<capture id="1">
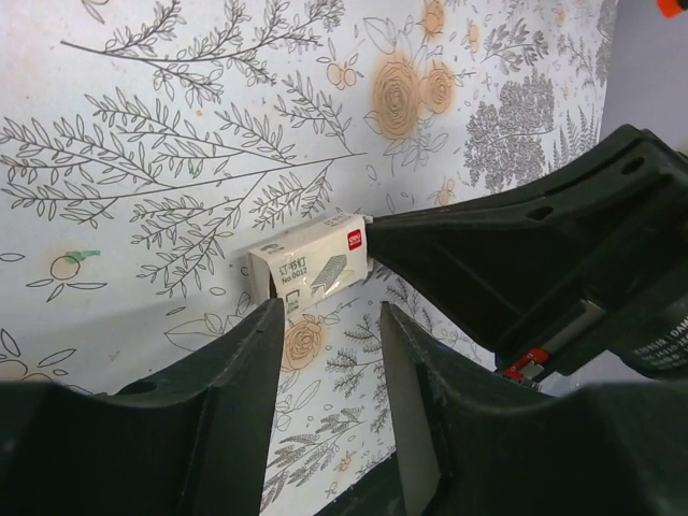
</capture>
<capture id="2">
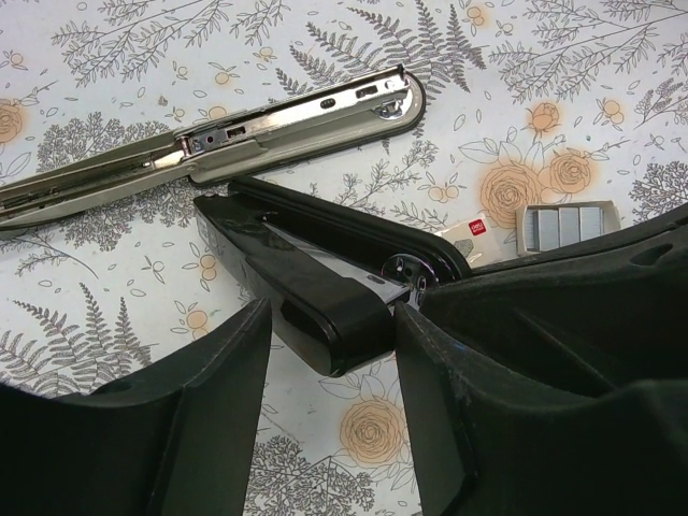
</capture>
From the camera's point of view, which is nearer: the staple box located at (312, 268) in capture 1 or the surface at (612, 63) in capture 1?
It looks like the staple box located at (312, 268) in capture 1 is nearer.
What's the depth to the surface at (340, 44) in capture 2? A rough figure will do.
Estimated at 27 cm.
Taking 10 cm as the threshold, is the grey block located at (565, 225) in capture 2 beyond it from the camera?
yes
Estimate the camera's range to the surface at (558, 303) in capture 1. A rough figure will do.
Close to 17 cm.
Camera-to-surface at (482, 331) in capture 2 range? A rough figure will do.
It's 15 cm away.
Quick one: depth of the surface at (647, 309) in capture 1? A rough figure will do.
The depth is 15 cm.
